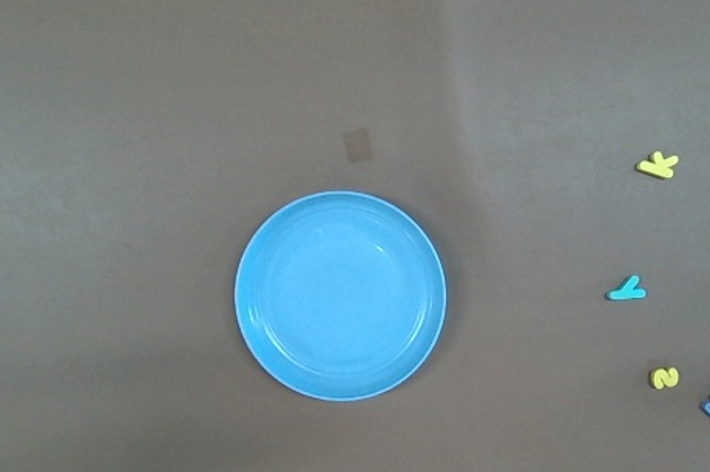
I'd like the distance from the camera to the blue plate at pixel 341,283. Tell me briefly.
Estimated at 57.6 centimetres.

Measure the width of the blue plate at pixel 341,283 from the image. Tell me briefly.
Close to 19.7 centimetres.

